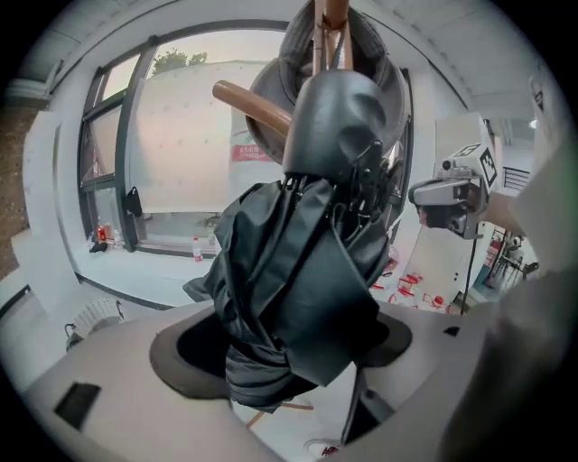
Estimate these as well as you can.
Prompt: Does point (x=171, y=266) sit beyond the 60 centimetres mark from the camera?
Response: yes

Prompt: How far is point (x=171, y=266) located from point (x=391, y=250)? No need to be exact. Spell it out.
Response: one hundred eighty-eight centimetres

Prompt: What's the straight distance from point (x=199, y=219) over to point (x=249, y=148)? No need to be exact. Spell it out.
Response: ninety-two centimetres

Prompt: How far do you reckon point (x=177, y=270) is from point (x=162, y=268)? No need to be exact. Spell it out.
Response: thirteen centimetres

